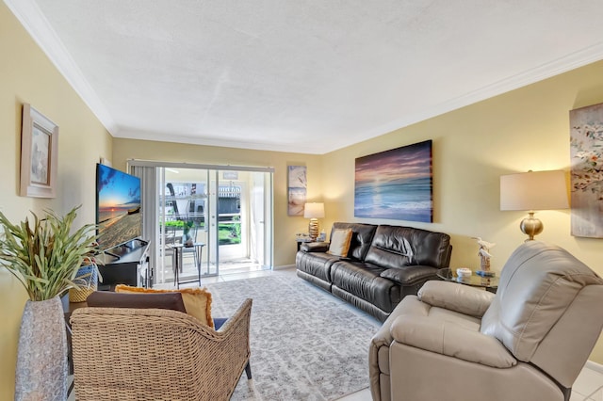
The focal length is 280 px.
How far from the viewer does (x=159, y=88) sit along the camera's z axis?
9.46 feet

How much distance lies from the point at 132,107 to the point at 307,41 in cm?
252

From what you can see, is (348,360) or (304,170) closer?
(348,360)

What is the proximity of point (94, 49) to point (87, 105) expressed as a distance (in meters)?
1.15

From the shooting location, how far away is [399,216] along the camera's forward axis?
13.2 feet

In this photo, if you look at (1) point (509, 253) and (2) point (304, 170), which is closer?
(1) point (509, 253)

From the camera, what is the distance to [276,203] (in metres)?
5.70

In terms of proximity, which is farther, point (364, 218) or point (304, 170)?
point (304, 170)

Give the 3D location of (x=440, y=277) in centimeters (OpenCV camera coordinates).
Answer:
(138, 76, 280)

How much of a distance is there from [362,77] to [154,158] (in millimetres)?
3697

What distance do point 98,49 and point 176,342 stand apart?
2.23 m

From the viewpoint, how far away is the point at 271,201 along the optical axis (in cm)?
568

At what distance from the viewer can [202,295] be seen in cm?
149

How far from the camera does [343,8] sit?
5.54 feet

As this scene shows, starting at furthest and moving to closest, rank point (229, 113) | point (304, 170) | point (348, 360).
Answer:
1. point (304, 170)
2. point (229, 113)
3. point (348, 360)

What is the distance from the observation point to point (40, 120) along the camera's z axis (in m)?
1.85

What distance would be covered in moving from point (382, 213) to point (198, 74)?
310 cm

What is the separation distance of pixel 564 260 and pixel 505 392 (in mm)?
662

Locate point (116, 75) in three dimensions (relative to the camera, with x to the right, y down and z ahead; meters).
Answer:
(-1.70, -1.14, 2.58)

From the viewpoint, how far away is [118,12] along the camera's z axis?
5.64 ft

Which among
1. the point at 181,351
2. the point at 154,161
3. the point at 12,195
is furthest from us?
the point at 154,161

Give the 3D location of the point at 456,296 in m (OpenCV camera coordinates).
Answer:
(1.13, 0.70, 2.06)

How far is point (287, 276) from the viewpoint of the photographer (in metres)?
5.08
